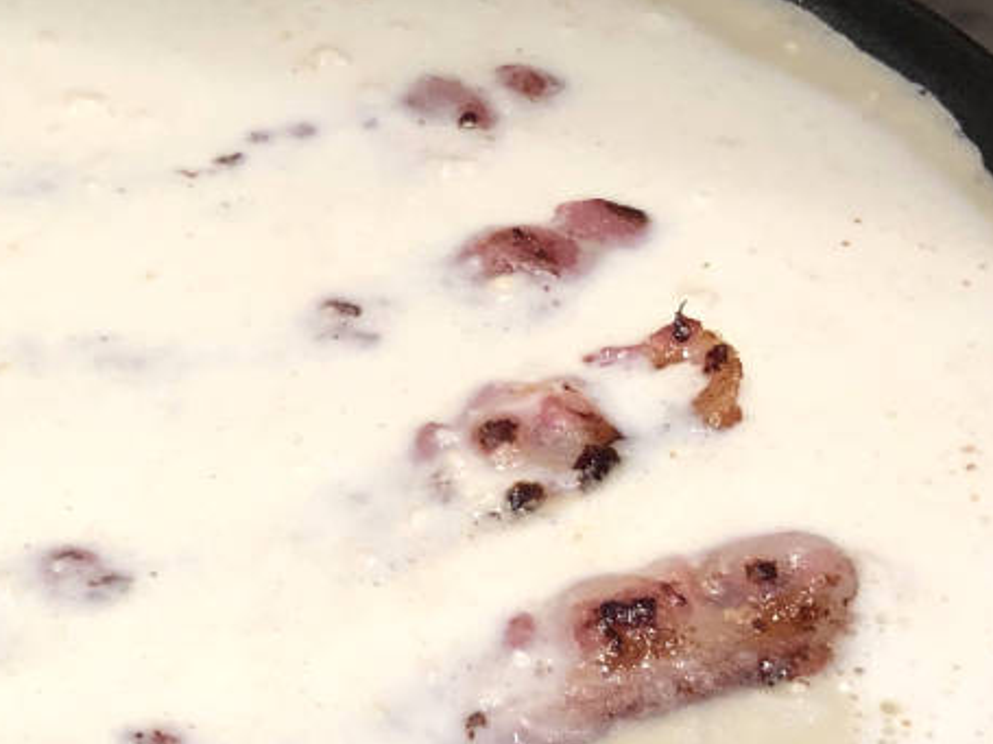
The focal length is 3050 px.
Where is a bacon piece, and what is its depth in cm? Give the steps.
Pixel: (668, 640)
Opposite edges: (465, 721), (854, 570)
Apparent size = sqrt((854 - 465)^2 + (721 - 570)^2) = 417 px
Actual size ≈ 6.7 cm
Distance from the camera = focal length * actual size / apparent size = 3050 * 6.7 / 417 = 49.0 cm
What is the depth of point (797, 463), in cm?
51.3
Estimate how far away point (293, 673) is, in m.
0.491
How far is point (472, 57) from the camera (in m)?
0.569
